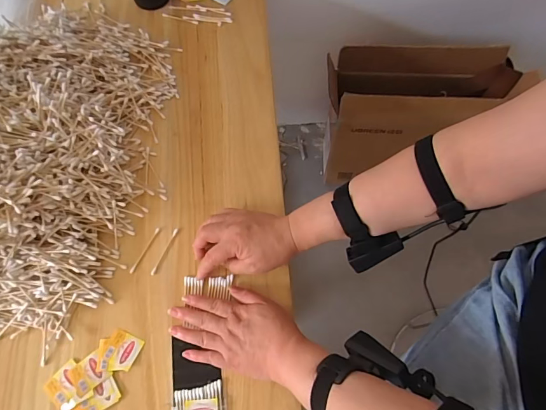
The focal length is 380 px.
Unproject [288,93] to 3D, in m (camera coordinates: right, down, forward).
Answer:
(0.044, -0.317, 1.081)

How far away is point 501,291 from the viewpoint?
1.390 ft

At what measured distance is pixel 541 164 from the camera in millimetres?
317

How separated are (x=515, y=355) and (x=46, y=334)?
0.56 m

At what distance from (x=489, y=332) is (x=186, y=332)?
1.161 ft

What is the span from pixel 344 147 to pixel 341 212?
56.7cm

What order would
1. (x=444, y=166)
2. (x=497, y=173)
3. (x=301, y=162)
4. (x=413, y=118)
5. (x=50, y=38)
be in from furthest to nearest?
1. (x=301, y=162)
2. (x=413, y=118)
3. (x=50, y=38)
4. (x=444, y=166)
5. (x=497, y=173)

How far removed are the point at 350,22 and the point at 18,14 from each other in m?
0.67

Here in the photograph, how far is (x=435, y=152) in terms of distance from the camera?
401 mm

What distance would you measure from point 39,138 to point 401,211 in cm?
47.6

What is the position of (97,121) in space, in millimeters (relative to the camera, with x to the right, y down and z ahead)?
(-252, -119, 547)

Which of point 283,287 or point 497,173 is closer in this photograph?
point 497,173

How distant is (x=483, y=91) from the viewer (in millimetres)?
900

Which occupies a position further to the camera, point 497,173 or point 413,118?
point 413,118

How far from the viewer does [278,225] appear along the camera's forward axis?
0.49 meters

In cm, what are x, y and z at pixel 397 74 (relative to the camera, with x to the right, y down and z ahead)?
(29.2, -30.6, 88.3)

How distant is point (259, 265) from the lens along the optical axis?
18.52 inches

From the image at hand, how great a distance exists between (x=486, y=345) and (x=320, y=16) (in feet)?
2.40

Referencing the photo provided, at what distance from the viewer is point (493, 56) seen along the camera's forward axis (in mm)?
845

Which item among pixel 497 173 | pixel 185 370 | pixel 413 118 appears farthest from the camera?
pixel 413 118

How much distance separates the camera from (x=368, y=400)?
1.087 ft

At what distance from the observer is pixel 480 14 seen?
0.84 metres

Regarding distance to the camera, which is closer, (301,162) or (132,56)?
(132,56)
